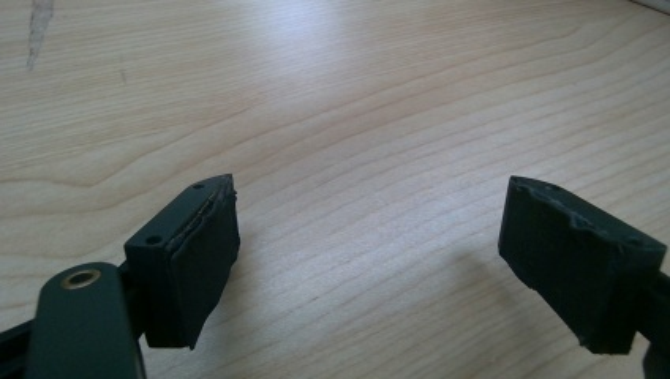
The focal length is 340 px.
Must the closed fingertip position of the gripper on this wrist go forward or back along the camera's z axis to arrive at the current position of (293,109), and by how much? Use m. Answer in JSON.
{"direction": "forward", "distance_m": 0.018}

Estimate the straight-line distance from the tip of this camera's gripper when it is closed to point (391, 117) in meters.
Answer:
0.041

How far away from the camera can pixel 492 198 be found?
0.116 meters

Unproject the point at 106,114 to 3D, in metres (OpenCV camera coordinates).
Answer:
(-0.086, -0.028, 0.128)

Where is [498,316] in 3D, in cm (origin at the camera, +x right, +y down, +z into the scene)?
(4.7, 3.6, 9.7)

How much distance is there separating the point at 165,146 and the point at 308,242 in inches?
2.50

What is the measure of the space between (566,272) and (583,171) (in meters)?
0.076

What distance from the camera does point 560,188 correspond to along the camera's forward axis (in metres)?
0.075

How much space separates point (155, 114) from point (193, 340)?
0.095m

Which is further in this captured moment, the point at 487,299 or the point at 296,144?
the point at 296,144

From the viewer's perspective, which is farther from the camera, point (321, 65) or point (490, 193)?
point (321, 65)

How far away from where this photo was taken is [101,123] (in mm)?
126

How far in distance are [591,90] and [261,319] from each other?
15.7cm

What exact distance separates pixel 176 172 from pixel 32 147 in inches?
2.10

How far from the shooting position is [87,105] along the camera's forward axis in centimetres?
13.0

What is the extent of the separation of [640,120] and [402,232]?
0.366ft

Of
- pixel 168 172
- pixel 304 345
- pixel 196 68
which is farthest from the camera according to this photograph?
pixel 196 68

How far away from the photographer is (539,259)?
0.074m

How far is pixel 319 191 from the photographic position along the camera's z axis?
0.115 meters

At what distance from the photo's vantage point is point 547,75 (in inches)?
5.77

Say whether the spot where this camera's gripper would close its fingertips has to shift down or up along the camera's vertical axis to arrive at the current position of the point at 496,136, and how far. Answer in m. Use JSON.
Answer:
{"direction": "up", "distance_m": 0.028}

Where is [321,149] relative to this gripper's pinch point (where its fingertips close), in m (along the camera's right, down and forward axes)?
(-0.014, -0.022, 0.010)

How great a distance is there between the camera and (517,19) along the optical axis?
164mm

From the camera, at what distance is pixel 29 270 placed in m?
0.099

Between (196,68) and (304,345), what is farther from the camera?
(196,68)

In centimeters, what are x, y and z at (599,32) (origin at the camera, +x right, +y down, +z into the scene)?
(12.6, -7.5, 16.2)

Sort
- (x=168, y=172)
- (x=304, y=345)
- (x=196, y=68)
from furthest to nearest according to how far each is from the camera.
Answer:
1. (x=196, y=68)
2. (x=168, y=172)
3. (x=304, y=345)
